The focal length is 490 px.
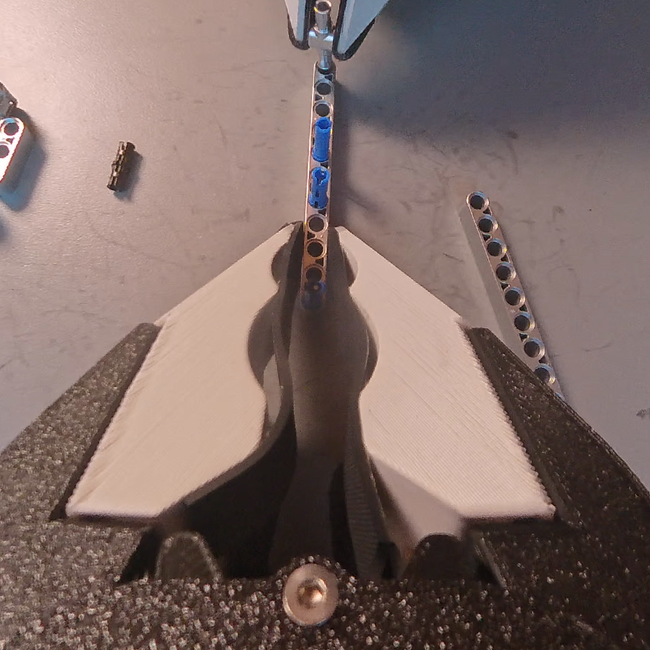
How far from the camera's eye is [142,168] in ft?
0.503

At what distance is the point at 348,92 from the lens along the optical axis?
0.164 m

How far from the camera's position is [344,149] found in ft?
0.527

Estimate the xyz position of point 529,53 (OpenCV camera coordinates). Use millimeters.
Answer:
(76, -102, 173)

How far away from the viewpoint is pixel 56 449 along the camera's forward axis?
7.3 centimetres

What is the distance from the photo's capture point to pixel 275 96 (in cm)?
16.2

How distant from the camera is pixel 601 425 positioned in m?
0.151

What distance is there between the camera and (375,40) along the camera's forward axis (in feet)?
0.553

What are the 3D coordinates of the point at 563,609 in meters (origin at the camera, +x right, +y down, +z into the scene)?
(0.026, 0.031, 0.058)

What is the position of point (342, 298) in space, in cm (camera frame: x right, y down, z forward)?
(0.5, -1.0, 15.1)

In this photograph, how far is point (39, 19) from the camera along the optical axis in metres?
0.159

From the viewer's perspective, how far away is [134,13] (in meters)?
0.162
